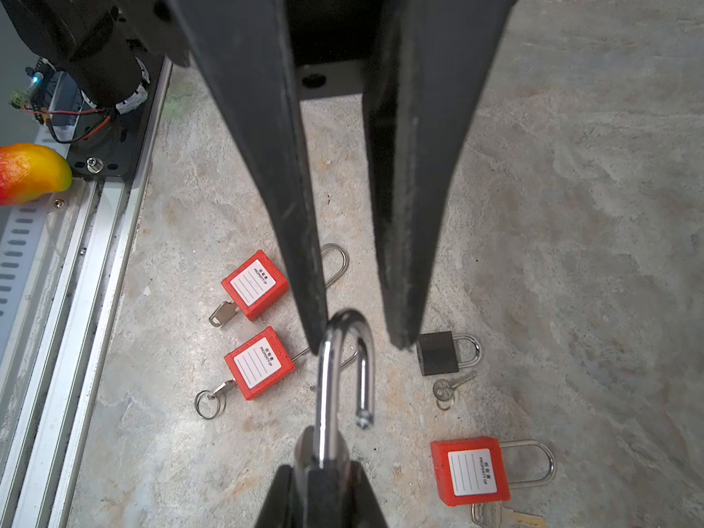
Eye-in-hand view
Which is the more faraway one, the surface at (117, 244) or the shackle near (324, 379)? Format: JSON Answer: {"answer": "surface at (117, 244)"}
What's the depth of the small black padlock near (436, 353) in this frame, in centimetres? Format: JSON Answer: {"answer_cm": 28.1}
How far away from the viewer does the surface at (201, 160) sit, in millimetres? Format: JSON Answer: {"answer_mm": 340}
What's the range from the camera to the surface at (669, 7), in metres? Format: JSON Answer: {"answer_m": 0.430}
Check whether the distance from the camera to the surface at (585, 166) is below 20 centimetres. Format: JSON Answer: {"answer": false}
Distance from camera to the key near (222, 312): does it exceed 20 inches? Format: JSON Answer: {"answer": false}
